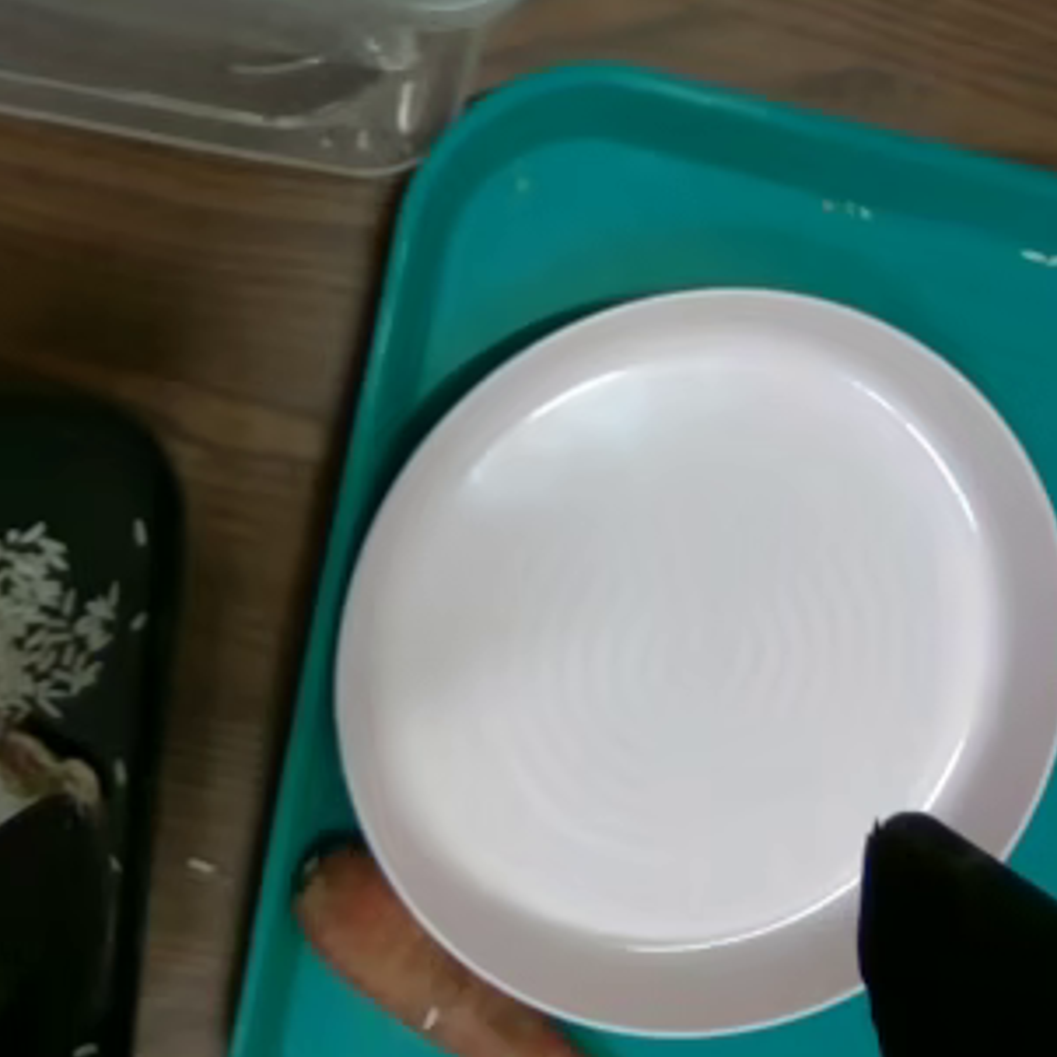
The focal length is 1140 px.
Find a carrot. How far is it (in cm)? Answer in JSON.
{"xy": [372, 943], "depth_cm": 26.7}
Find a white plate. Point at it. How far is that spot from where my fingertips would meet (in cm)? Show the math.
Where the fingertips would meet: pixel (480, 856), depth ≈ 9.5 cm
White plate: pixel (708, 624), depth ≈ 29.2 cm
Forward = object depth − fingertip depth = 29.2 − 9.5 = 19.7 cm
Right of the fingertips ≈ 5.7 cm
Down from the fingertips ≈ 1.0 cm
Distance = √(forward² + right² + down²) = √(19.7² + 5.7² + 1.0²) = 20.5 cm
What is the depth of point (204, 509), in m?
0.275
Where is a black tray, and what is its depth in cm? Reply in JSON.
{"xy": [61, 467], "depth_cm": 26.4}
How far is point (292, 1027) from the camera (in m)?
0.290
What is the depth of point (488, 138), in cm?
26.4
